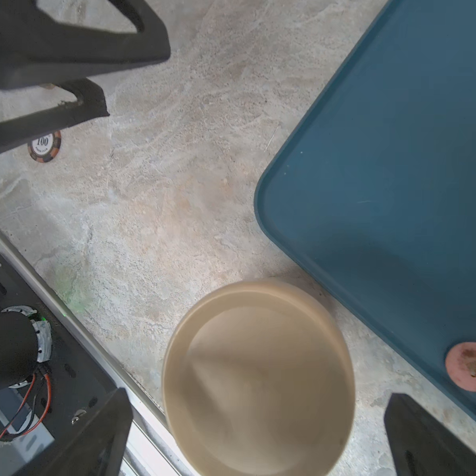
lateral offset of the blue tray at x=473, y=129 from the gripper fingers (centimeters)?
15.2 right
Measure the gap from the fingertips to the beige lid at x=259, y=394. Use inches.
0.6
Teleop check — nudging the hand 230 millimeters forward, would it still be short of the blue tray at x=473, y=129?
No.
